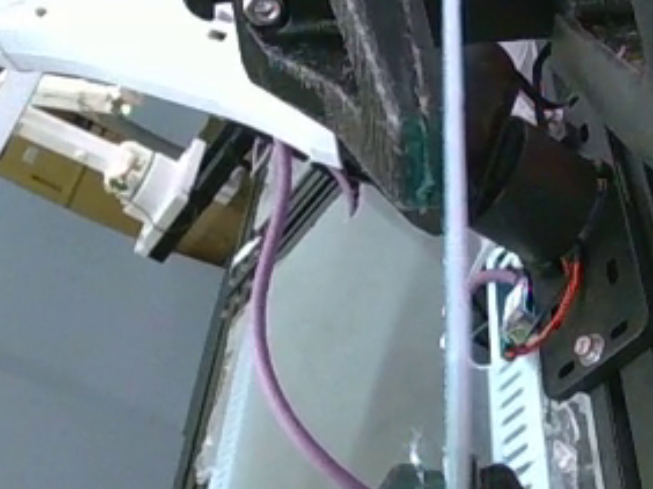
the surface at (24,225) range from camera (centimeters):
398
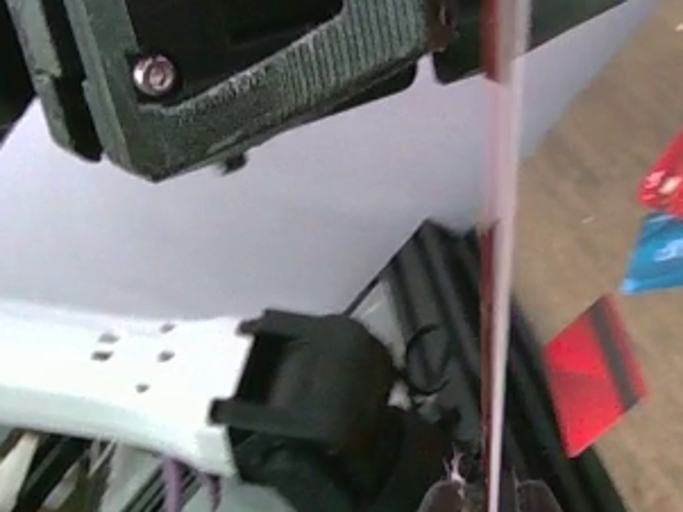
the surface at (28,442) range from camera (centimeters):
142
